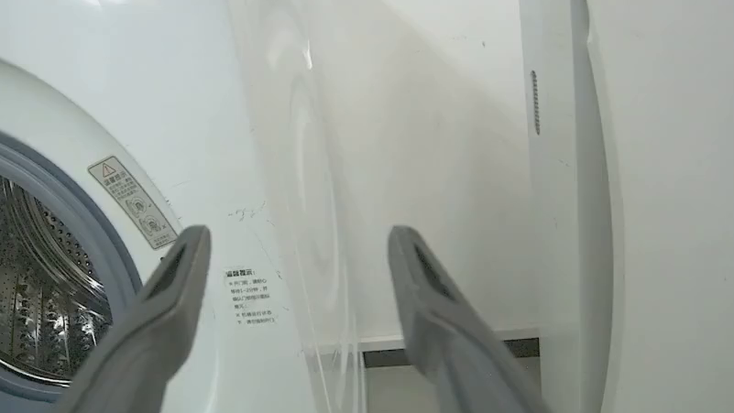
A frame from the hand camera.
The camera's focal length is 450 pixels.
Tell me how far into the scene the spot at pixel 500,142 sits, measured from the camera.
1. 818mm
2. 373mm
1
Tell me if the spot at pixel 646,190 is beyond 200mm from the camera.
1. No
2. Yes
2
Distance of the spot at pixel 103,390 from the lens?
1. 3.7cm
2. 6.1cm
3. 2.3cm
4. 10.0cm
2
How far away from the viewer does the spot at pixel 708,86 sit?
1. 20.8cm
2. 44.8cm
2
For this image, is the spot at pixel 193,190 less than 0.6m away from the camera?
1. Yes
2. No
1
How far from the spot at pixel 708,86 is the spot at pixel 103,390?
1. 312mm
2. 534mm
2
